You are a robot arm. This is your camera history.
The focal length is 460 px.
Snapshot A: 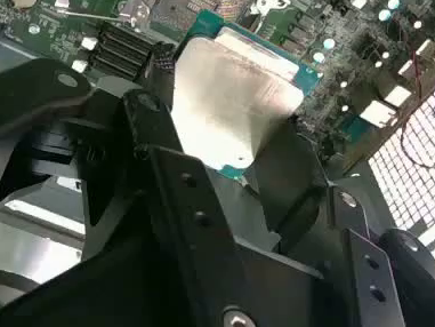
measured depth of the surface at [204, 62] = 5.4 inches
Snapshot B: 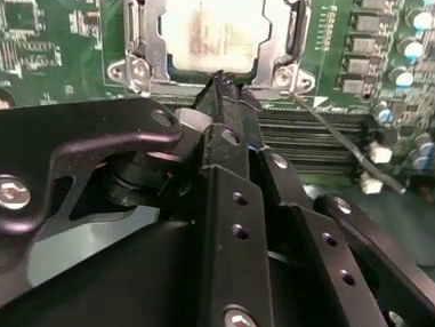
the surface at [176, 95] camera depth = 9.0 inches
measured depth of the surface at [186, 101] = 9.1 inches
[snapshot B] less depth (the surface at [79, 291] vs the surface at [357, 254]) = The surface at [79, 291]
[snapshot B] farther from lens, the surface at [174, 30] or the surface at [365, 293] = The surface at [174, 30]
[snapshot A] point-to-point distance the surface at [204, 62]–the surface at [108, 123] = 1.7 inches
